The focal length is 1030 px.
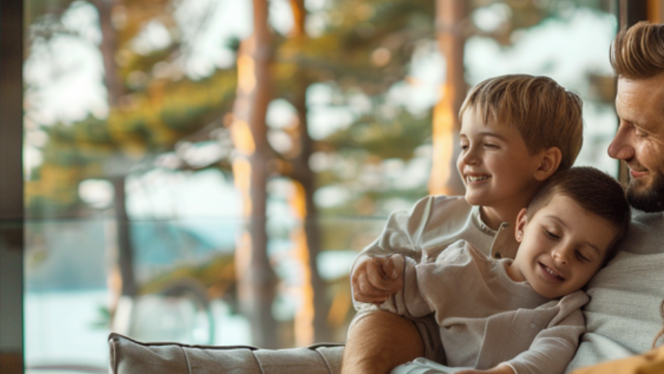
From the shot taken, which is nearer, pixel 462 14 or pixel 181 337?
pixel 181 337

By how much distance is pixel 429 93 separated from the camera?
1141cm

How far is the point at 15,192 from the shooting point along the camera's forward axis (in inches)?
124

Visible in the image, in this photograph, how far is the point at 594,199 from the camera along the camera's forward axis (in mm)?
1853

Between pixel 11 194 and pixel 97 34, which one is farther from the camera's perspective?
pixel 97 34

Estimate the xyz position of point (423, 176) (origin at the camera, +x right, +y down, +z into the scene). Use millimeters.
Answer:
(1003, -121, 11414)

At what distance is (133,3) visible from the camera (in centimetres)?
1054

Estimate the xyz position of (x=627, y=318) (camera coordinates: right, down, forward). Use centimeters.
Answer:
(50, 22, 177)

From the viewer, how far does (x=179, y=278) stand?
8.34 metres

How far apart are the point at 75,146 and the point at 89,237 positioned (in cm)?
395

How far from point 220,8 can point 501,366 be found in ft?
31.5

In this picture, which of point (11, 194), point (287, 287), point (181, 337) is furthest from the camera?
point (287, 287)

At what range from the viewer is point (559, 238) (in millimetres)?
1838

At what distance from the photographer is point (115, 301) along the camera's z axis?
696cm

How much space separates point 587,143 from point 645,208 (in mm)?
6348

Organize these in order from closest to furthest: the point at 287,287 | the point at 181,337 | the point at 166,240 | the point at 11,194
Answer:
the point at 11,194 → the point at 181,337 → the point at 166,240 → the point at 287,287

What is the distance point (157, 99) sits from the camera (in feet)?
34.9

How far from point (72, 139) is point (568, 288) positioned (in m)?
8.53

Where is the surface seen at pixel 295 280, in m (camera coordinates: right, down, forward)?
(-0.37, 0.93, 10.36)

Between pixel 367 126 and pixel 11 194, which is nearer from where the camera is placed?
pixel 11 194

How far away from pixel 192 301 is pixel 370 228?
4.96ft

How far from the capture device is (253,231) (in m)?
10.4

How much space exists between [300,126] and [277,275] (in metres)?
1.80
